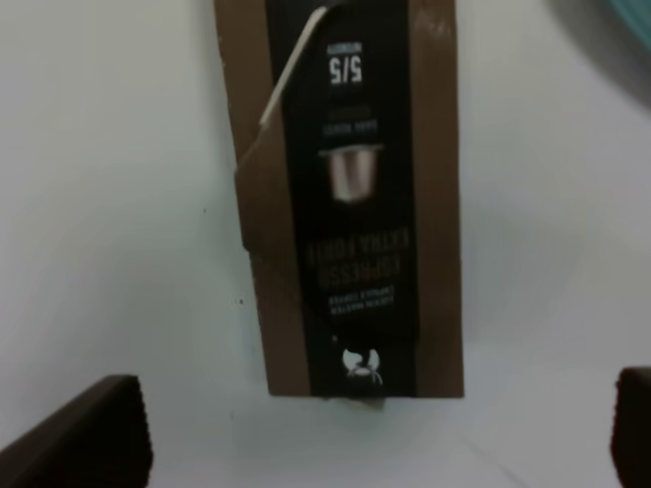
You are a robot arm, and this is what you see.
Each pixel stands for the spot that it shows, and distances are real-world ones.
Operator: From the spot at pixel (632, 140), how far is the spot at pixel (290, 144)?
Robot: about 10.4 centimeters
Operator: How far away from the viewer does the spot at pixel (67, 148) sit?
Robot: about 19.6 centimeters
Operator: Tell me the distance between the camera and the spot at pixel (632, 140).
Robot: about 18.7 centimeters
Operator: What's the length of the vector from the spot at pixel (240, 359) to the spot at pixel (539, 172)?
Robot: about 11.4 centimeters
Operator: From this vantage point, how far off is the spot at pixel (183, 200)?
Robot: about 19.7 centimeters
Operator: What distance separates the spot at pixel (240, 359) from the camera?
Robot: about 21.0 centimeters
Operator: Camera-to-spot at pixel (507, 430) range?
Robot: about 21.1 centimeters
